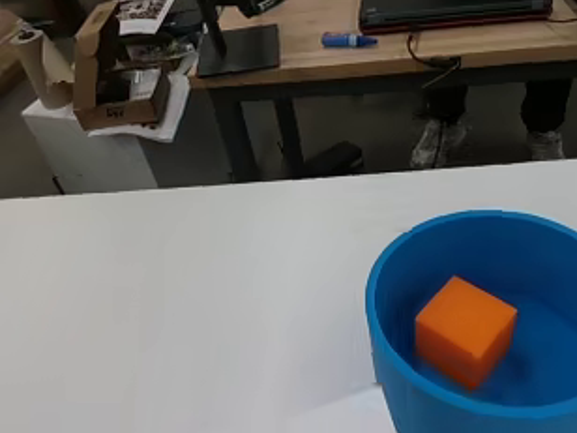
[request] How much farther from the camera is the spot at pixel <283, 36> than the orange cube @ <465, 328>, in meters? Return JSON.
[reply] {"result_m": 0.823}
[request] What's the z-distance of the spot at pixel <521, 323> from the camera, in meters? Return JSON.
[reply] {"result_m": 0.446}
[request] Point to a round blue bowl, then give the depth in meters. Return JSON.
[reply] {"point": [396, 302], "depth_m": 0.435}
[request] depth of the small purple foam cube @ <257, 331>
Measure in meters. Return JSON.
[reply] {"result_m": null}
